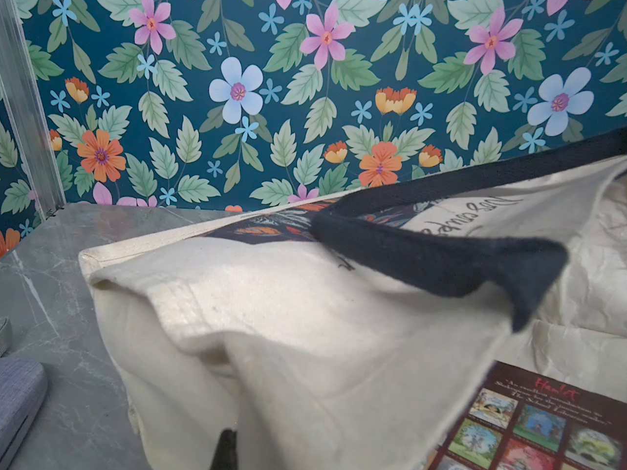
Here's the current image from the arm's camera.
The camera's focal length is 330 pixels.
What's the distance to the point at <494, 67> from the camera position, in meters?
0.565 m
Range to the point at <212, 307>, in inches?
3.5 in
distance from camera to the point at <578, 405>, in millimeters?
229 mm
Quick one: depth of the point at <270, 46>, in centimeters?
50.4 cm
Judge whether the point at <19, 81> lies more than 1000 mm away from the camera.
no
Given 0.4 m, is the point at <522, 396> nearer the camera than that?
yes
